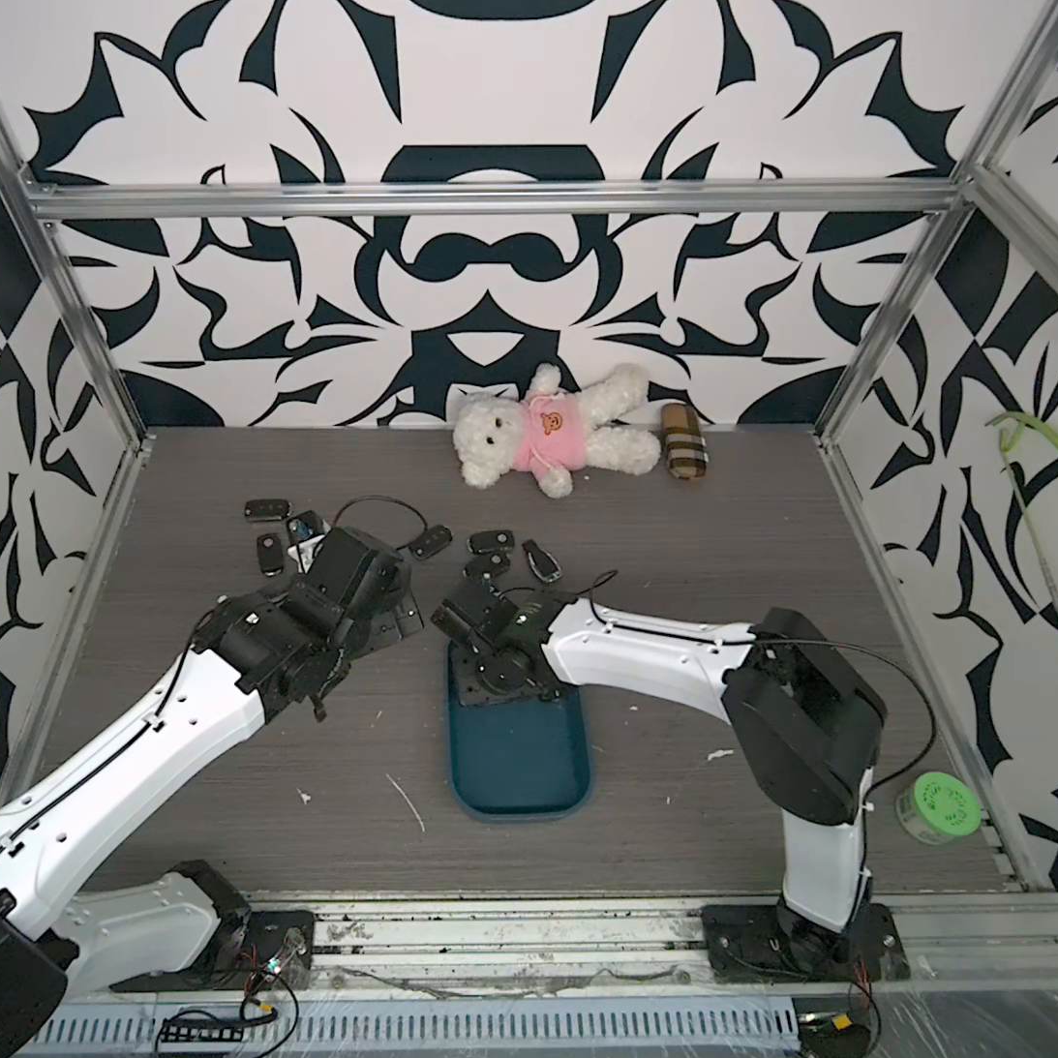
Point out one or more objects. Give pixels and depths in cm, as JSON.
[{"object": "black chrome smart key", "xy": [541, 560], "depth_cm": 105.1}, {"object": "black key fob tilted", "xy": [428, 542], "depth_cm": 106.3}, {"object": "brown plaid cylinder toy", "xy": [686, 450], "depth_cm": 115.0}, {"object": "green tape roll", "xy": [936, 808], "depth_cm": 80.5}, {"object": "black key fob edge", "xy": [480, 543], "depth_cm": 105.9}, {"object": "white teddy bear pink shirt", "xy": [554, 433], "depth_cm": 111.4}]
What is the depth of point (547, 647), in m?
0.636
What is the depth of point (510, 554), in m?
1.063
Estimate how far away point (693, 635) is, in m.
0.561
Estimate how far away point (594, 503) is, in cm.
113.5
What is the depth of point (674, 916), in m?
0.786
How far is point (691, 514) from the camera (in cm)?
112.8
